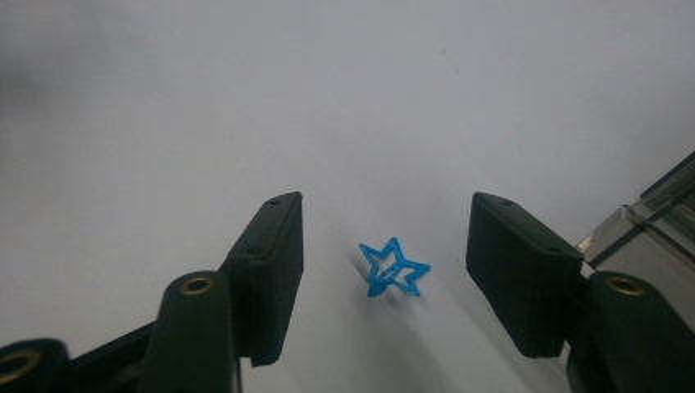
Which is further off, the point at column 115, row 334 or the point at column 372, row 53?
the point at column 372, row 53
Which is further off, the star located at column 394, row 271 or the point at column 558, row 259?
the star located at column 394, row 271
Which is further off, the point at column 607, row 48 or the point at column 663, row 164?
the point at column 607, row 48
How long would a straight line from the point at column 115, row 334 to the star located at column 394, row 271 be (metres)? A rough figure will do.
0.11 m
Could you tell me how far apart the point at column 345, row 118 and the point at column 558, row 259 really are (metres)? A rough figure will do.
0.15 m
How far does the point at column 263, row 151 sit from the point at column 372, row 53 (metres)? A rough figure will do.
0.10 m
